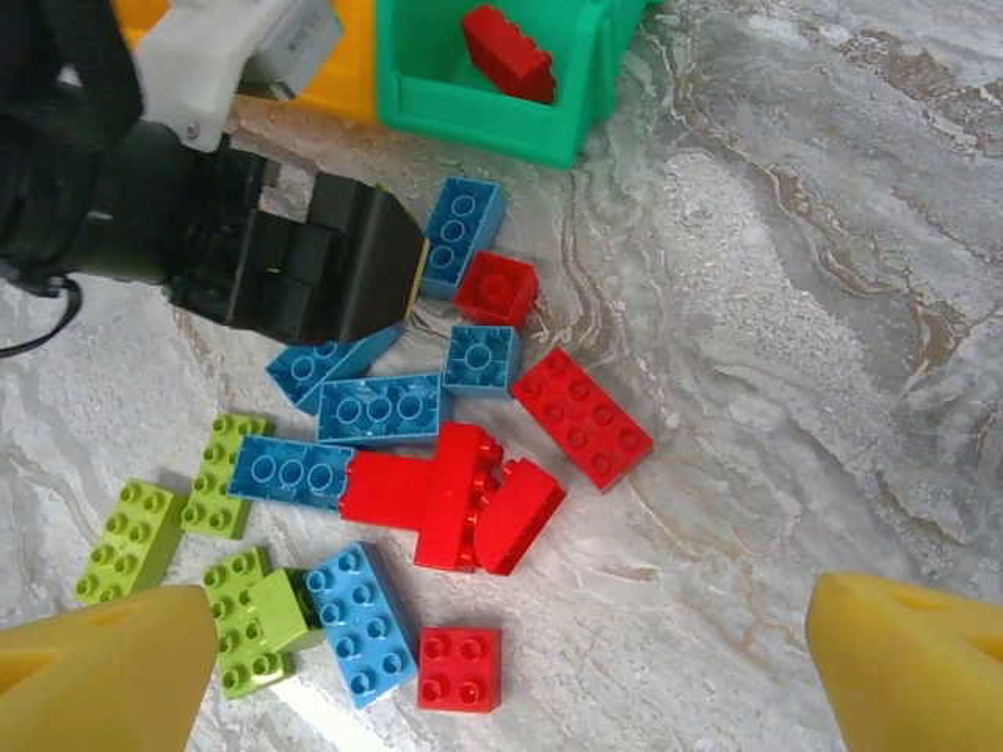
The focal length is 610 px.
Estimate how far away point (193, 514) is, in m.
0.32
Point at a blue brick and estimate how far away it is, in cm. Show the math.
Pixel: (367, 622)
Endpoints: (337, 554), (394, 686)
Span in the image = √((394 - 337)² + (686 - 554)²) = 144 px
Real span ≈ 6.2 cm
Distance from the camera = focal length · real span / span in the image = 610 · 6.2 / 144 = 26.3 cm
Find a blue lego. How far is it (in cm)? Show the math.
Pixel: (301, 473)
Endpoints: (286, 502), (295, 442)
Span in the image = √((295 - 286)² + (502 - 442)²) = 61 px
Real span ≈ 3.0 cm
Distance from the camera = focal length · real span / span in the image = 610 · 3.0 / 61 = 30.0 cm
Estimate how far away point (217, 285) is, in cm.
21.4
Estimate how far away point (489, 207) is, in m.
0.32
